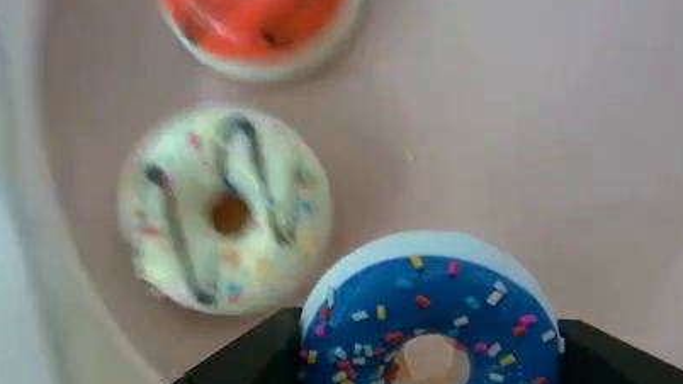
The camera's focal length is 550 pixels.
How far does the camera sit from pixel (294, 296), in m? 0.126 m
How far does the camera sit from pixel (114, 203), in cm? 12.2 cm
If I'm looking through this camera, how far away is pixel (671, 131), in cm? 12.5 cm
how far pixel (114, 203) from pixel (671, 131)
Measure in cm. 12.7 cm
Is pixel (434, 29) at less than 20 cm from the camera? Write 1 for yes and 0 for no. 1
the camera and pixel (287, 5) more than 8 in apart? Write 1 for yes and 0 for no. 0
